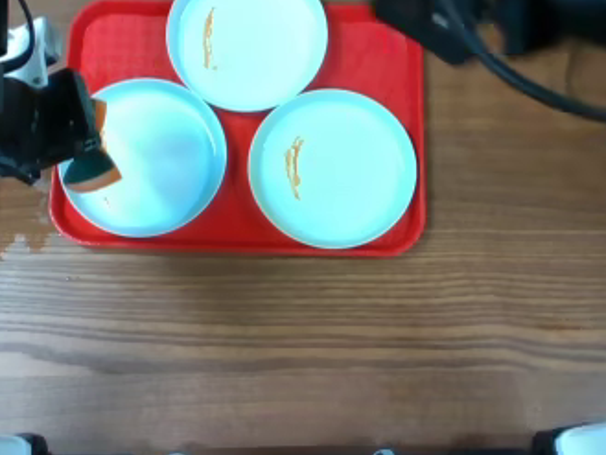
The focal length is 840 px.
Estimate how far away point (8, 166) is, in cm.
72.5
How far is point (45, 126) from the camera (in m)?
0.692
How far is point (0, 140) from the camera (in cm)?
67.5
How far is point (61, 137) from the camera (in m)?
0.708
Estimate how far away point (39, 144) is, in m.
0.700
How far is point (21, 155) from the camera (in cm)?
72.1
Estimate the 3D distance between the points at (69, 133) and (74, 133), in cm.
0.5
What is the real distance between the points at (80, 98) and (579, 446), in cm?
48.7
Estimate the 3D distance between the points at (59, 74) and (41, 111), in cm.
4.7
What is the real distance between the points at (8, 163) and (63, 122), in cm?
6.4
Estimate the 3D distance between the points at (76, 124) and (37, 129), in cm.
3.4
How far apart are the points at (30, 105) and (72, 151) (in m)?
0.069
